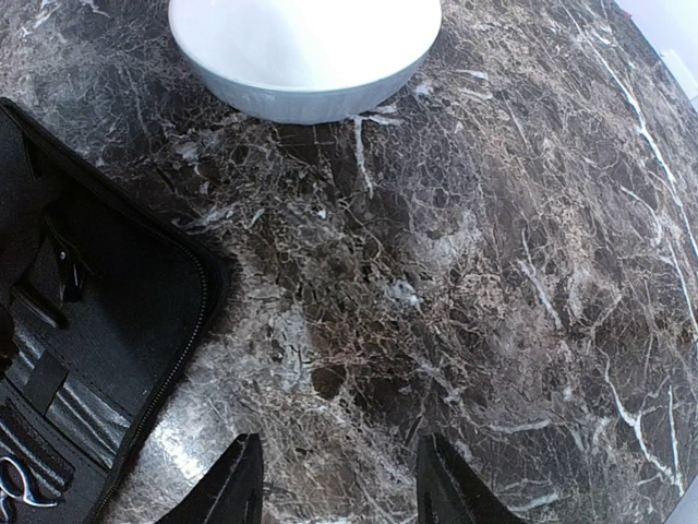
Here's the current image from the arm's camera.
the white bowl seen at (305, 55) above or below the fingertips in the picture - above
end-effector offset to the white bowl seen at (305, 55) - left by 1 cm / up by 10 cm / forward by 8 cm
